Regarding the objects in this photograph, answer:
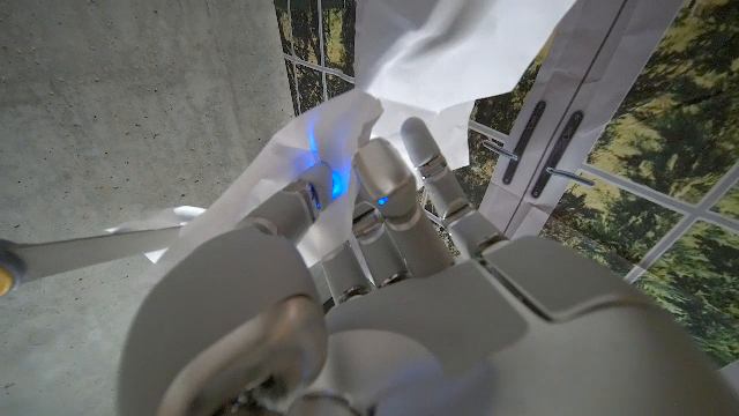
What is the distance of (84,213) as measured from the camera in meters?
0.655

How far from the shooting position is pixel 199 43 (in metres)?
0.683

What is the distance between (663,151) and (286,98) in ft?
2.936

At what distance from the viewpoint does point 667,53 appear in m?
0.270

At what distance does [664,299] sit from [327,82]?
2.458ft

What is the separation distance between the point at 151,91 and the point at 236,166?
0.946ft

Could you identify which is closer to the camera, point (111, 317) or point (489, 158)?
point (489, 158)

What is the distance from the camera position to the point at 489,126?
0.426 metres

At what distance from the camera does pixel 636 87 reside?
0.291 m

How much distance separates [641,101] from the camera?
29.2cm

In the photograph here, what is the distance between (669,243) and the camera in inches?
12.31

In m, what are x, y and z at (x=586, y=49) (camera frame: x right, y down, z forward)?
(0.272, -0.185, 0.314)

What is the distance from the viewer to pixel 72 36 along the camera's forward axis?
53.2 cm

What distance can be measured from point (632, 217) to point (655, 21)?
8.01 inches

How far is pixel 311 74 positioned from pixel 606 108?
664 mm

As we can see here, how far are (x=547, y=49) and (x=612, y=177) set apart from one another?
0.176 m

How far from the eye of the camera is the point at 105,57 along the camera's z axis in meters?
0.576

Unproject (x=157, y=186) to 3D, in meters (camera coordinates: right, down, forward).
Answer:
(-0.599, -0.073, 0.746)

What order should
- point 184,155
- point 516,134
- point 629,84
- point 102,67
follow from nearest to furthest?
1. point 629,84
2. point 516,134
3. point 102,67
4. point 184,155

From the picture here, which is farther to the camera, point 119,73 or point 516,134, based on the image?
point 119,73

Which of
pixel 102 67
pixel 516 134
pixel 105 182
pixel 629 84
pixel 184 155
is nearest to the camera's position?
pixel 629 84

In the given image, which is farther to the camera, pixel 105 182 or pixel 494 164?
pixel 105 182

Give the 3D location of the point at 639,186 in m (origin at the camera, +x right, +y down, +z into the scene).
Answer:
(0.339, -0.031, 0.316)
